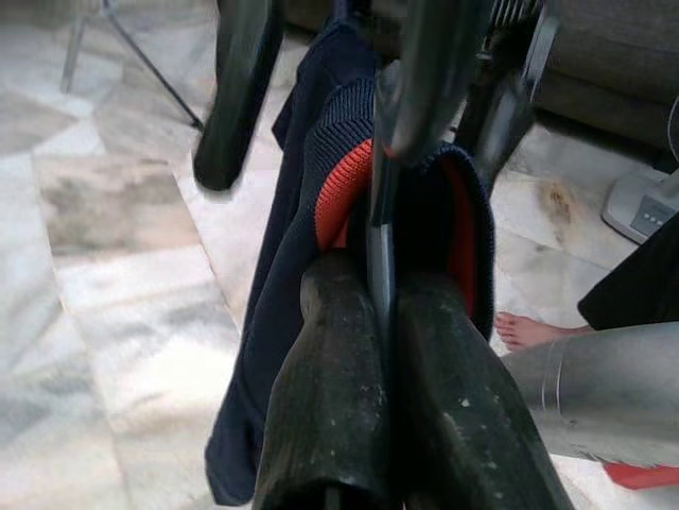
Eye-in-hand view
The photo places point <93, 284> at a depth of 91.3 centimetres.
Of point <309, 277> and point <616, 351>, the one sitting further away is point <616, 351>.
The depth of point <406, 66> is 7.0 centimetres.
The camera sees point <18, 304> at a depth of 87.1 centimetres.
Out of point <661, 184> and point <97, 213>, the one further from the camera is point <661, 184>.
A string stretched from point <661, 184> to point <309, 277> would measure 149.5 centimetres.
